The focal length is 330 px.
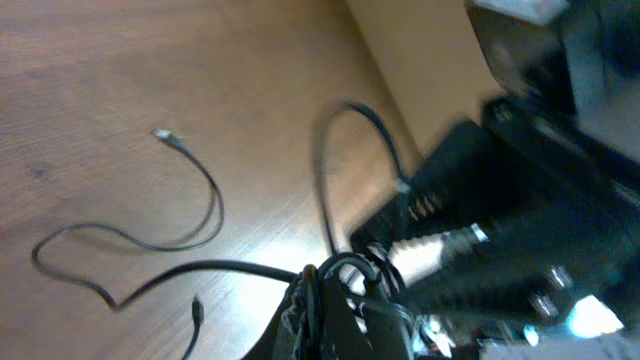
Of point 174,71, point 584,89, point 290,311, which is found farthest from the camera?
point 174,71

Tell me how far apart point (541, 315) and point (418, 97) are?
79.0cm

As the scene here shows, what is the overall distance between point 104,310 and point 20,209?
0.100 m

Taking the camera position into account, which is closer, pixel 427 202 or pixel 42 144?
pixel 427 202

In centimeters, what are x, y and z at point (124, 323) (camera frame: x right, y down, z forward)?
(-16.6, 12.1, 27.2)

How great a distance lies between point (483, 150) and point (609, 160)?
0.042 metres

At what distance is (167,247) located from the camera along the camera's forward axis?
1.038 ft

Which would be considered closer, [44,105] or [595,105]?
[595,105]

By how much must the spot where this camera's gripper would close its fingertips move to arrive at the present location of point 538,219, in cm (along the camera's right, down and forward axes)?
(7.4, -2.1, 1.3)

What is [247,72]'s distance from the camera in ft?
1.539

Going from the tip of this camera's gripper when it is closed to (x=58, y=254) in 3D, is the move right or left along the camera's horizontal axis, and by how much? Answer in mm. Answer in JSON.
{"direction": "left", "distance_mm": 204}

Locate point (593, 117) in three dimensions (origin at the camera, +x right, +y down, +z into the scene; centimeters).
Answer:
(8.7, -2.0, 10.2)

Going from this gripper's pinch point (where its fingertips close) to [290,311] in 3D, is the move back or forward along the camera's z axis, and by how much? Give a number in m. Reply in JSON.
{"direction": "back", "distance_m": 0.023}

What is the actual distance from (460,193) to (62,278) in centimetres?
29.1

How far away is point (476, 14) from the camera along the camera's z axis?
10.7 cm

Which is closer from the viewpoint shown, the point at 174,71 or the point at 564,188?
the point at 564,188

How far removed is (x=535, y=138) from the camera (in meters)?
0.129

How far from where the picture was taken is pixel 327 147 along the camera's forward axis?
57.4cm

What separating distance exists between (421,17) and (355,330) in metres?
0.840

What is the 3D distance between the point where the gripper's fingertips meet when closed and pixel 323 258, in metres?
0.402

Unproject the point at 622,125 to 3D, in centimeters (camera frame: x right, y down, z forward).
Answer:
(9.3, -1.7, 10.0)

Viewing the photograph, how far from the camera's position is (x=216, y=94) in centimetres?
41.4

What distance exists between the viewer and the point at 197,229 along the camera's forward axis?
346 millimetres

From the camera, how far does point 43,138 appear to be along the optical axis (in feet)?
0.864

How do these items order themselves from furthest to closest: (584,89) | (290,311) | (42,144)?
(42,144) > (584,89) > (290,311)

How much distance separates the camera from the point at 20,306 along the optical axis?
8.95 inches
